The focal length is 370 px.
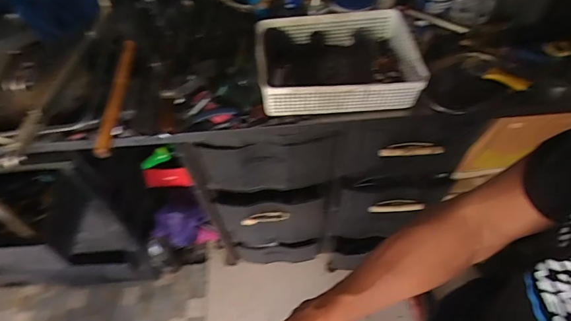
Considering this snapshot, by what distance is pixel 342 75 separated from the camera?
2.757 feet

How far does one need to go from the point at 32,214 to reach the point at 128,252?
356 millimetres

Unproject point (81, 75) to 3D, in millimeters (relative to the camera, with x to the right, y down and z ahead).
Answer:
(-411, -171, 746)

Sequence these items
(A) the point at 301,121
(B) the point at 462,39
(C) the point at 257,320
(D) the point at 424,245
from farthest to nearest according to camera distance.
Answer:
(C) the point at 257,320 → (B) the point at 462,39 → (A) the point at 301,121 → (D) the point at 424,245

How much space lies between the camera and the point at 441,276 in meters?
0.449

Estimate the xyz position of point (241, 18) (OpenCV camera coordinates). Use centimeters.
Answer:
(-10.3, -32.8, 85.9)

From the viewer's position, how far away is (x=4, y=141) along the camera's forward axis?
2.145 feet

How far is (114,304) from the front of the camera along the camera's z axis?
1.419 metres

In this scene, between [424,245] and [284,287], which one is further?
[284,287]

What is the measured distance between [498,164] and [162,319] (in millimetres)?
1233

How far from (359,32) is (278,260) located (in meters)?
0.905

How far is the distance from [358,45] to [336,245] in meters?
0.740

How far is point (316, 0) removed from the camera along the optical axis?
2.765 ft

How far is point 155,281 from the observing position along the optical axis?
144.9 cm

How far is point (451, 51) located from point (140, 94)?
72.5cm

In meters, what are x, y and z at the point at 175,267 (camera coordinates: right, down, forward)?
(-0.424, 0.415, 1.438)

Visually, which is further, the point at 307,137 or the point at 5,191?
the point at 5,191

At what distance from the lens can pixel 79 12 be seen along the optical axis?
0.813 m

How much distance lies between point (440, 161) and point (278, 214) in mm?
430

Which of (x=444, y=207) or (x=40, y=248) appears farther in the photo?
(x=40, y=248)

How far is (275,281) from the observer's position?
4.634ft

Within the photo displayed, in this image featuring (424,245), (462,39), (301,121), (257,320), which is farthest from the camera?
(257,320)

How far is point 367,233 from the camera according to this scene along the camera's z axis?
125.4cm
